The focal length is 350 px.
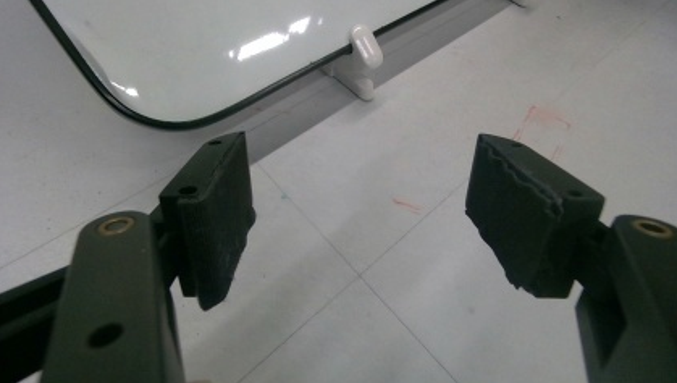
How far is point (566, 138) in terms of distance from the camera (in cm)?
20.2

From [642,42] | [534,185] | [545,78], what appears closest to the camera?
[534,185]

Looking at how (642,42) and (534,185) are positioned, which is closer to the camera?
(534,185)

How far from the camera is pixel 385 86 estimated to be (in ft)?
0.688

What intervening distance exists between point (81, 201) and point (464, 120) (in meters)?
0.197

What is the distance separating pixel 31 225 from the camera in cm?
14.6

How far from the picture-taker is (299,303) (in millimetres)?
139

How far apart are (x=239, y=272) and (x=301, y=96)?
4.15 inches

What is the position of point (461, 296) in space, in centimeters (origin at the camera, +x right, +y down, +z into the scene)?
(5.2, 4.4, 14.7)

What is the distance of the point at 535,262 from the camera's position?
8.0 cm

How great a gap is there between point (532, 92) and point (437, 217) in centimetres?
11.9

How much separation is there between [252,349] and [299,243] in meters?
0.046

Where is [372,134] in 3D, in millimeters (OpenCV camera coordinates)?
(18, -30, 189)

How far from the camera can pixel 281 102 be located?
195mm

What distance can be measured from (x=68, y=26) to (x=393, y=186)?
142 millimetres

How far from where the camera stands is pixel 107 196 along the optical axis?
0.156m

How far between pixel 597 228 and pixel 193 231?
0.291ft

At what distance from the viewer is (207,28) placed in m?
0.142

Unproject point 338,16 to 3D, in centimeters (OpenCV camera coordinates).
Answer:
(0.0, -8.6, 17.1)

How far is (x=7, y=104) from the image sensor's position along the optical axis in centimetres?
17.8

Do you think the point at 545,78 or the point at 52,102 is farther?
the point at 545,78

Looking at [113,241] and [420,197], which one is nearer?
[113,241]

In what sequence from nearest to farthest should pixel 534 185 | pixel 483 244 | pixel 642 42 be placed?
pixel 534 185
pixel 483 244
pixel 642 42
